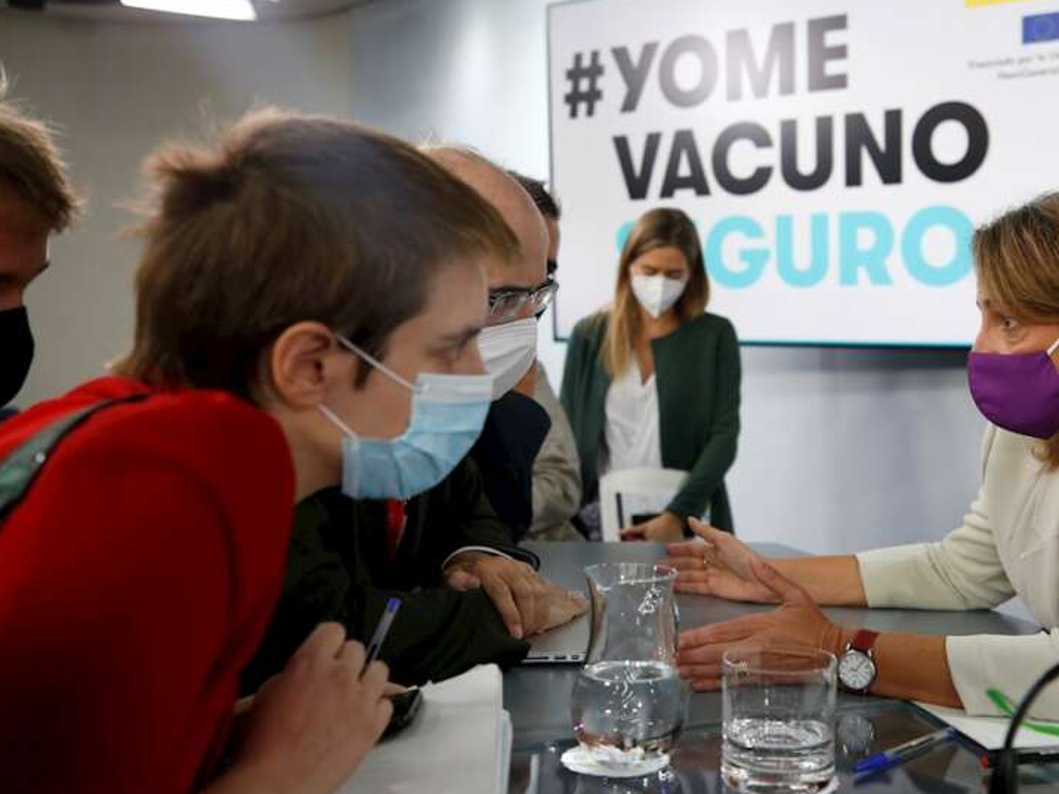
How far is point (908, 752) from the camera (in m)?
1.261
